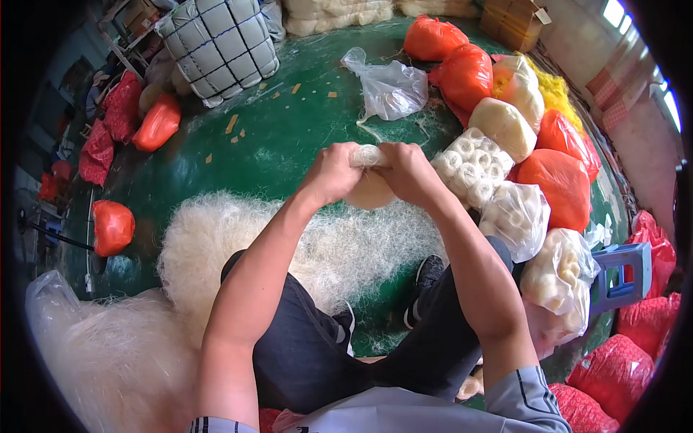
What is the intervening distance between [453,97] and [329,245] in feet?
3.16

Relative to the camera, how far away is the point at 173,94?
1105 mm

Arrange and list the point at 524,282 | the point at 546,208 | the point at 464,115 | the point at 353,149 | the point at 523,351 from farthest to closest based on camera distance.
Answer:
1. the point at 464,115
2. the point at 524,282
3. the point at 546,208
4. the point at 353,149
5. the point at 523,351

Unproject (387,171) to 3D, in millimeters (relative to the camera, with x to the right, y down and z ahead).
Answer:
(54, -71, 331)

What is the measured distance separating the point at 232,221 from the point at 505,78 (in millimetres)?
1646

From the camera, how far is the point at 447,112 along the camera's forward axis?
1.01 metres

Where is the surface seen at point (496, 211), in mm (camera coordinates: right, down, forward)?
(552, -25, 717)

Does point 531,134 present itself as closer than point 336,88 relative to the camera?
Yes

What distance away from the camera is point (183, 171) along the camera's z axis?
994mm

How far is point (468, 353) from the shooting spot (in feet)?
1.02

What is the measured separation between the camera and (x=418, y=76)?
0.98 meters

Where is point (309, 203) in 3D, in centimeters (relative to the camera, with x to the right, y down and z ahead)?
(-5.6, -1.9, 28.9)

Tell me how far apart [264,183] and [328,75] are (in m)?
0.78

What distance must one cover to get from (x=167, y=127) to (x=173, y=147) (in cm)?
16.5

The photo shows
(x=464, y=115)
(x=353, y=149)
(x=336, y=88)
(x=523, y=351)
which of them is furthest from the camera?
(x=336, y=88)

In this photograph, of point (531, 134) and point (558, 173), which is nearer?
point (558, 173)

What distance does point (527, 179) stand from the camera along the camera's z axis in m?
0.75

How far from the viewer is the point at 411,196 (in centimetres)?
31.0

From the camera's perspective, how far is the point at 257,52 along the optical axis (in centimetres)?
93.5

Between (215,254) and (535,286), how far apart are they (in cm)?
116.5

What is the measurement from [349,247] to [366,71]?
954 millimetres

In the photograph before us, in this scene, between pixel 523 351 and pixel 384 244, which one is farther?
pixel 384 244

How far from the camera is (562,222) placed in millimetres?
654
